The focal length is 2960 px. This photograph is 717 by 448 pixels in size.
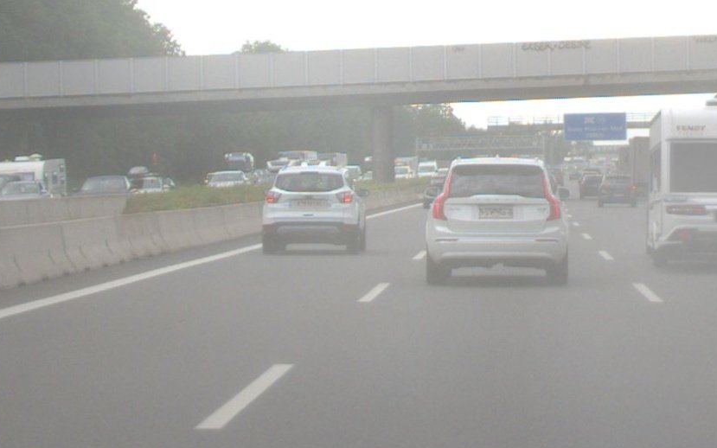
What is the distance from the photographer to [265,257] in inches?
2233

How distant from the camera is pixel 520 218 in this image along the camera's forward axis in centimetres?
3826

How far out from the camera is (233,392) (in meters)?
21.4

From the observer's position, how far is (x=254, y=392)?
840 inches

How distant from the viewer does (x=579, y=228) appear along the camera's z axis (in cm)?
3837

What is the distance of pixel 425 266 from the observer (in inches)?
1516

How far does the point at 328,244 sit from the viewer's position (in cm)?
5432

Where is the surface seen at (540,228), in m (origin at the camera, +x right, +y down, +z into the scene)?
(2.36, 0.06, 38.29)

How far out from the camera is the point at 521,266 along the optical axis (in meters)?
38.4

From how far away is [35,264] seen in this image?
3954 centimetres

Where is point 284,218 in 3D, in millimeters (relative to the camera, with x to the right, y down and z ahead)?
(-1341, -96, 54168)
